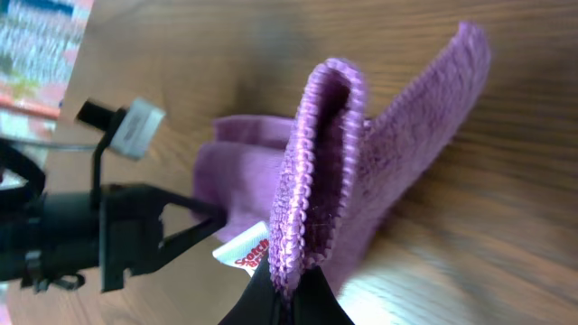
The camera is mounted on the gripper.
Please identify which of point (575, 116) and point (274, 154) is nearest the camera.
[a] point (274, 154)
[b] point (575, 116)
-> b
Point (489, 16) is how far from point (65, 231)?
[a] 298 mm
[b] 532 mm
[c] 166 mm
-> a
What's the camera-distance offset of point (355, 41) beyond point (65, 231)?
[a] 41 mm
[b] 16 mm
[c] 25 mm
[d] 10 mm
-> a
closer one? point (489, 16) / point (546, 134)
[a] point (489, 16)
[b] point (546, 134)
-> b
